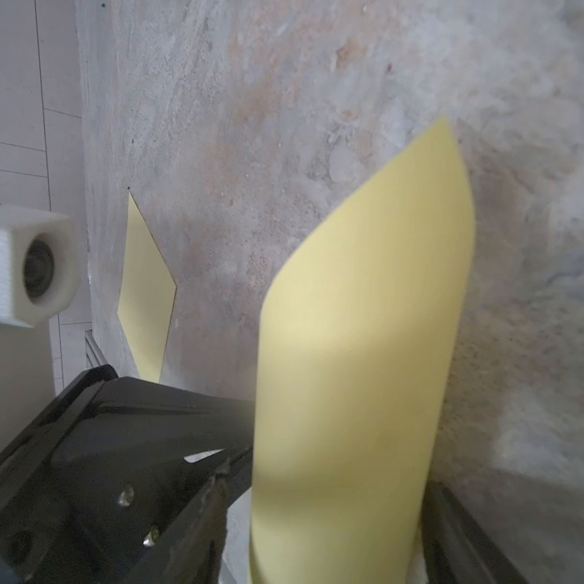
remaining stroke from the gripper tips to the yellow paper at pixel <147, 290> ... 22 cm
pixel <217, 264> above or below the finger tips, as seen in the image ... above
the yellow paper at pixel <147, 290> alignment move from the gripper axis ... left: 17 cm; down: 4 cm
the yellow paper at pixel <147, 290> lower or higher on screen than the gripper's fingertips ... higher
